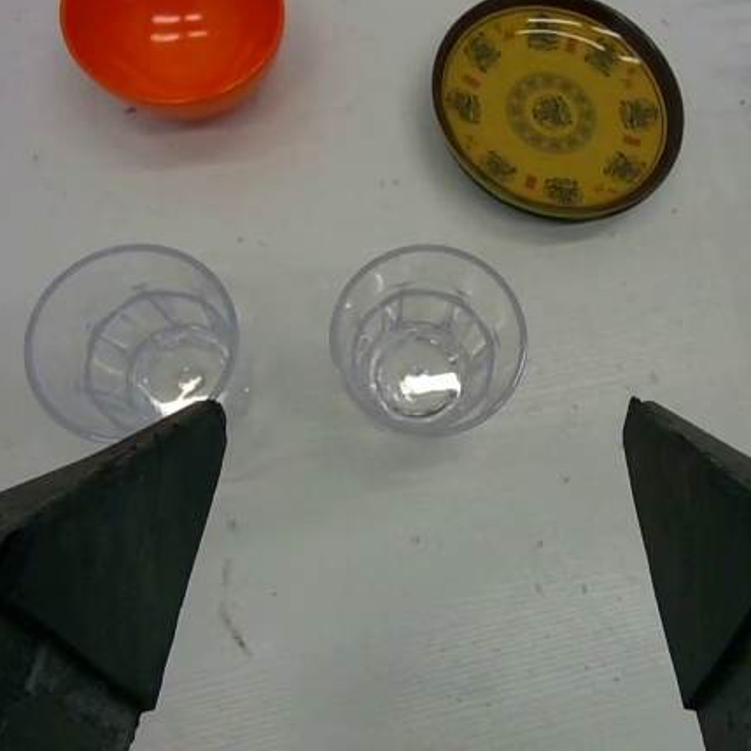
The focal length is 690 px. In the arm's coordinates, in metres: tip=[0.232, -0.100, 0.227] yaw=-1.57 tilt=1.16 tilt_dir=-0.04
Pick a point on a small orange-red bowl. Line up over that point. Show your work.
Small orange-red bowl: pixel (174, 6)
Going straight down, the gripper lands at: (392, 512)
Error right in the picture ~ -0.132 m
Error up in the picture ~ 0.271 m
Picture right, in the arm's axes = (cos(yaw), sin(yaw)) = (cos(-1.57), sin(-1.57)) = (0.001, -1.000)
Picture up, in the arm's axes = (-sin(yaw), cos(yaw)) = (1.000, 0.001)
Move = error right * picture right + error up * picture up = -0.132 * (0.001, -1.000) + 0.271 * (1.000, 0.001) = (0.271, 0.132) m
Target = tip + move = (0.232, -0.100) + (0.271, 0.132) = (0.503, 0.032) m
Distance to move = sqrt(0.271**2 + 0.132**2) = 0.301 m
Lined up before the move (within 0.02 m)? 0.301 >= 0.02, so no
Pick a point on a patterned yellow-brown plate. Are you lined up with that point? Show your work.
Patterned yellow-brown plate: pixel (555, 95)
Going straight down, the gripper lands at: (392, 512)
Error right in the picture ~ 0.090 m
Error up in the picture ~ 0.242 m
Picture right, in the arm's axes = (cos(yaw), sin(yaw)) = (cos(-1.57), sin(-1.57)) = (0.001, -1.000)
Picture up, in the arm's axes = (-sin(yaw), cos(yaw)) = (1.000, 0.001)
Move = error right * picture right + error up * picture up = 0.090 * (0.001, -1.000) + 0.242 * (1.000, 0.001) = (0.242, -0.090) m
Target = tip + move = (0.232, -0.100) + (0.242, -0.090) = (0.474, -0.190) m
Distance to move = sqrt(0.242**2 + (-0.090)**2) = 0.258 m
Lined up (within 0.02 m)? 0.258 >= 0.02, so no
